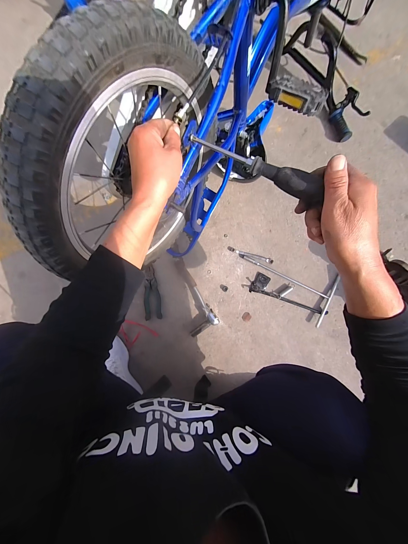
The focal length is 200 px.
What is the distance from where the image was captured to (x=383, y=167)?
619mm

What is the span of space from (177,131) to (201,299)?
46.3 cm

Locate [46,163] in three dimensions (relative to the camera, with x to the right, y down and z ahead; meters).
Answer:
(-0.147, -0.101, 0.185)

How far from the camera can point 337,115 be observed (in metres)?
0.62

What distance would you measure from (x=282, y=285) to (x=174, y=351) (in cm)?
41.0

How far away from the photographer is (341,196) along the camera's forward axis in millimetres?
213

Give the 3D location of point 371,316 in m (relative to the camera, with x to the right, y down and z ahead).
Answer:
(0.209, 0.056, 0.248)

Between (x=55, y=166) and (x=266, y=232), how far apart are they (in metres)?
0.58

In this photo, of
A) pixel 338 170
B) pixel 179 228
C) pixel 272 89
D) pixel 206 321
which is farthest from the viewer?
pixel 206 321

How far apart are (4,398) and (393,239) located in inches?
35.74

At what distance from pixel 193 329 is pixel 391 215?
71.1 cm

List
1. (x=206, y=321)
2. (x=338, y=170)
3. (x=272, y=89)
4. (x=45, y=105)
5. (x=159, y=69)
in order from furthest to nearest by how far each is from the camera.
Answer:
1. (x=206, y=321)
2. (x=272, y=89)
3. (x=159, y=69)
4. (x=338, y=170)
5. (x=45, y=105)

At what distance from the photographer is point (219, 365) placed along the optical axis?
63.7 cm

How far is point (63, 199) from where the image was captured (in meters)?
0.23

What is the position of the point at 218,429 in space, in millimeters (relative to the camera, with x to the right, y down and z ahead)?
(17, 193, 243)

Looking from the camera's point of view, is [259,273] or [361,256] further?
[259,273]

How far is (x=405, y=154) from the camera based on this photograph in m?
0.61

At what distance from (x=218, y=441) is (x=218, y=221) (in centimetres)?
57.5

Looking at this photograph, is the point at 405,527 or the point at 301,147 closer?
the point at 405,527

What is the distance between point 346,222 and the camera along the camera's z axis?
21.2cm

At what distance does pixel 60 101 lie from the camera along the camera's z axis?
17.0 cm

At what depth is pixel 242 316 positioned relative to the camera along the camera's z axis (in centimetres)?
64.4

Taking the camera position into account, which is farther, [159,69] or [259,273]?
[259,273]
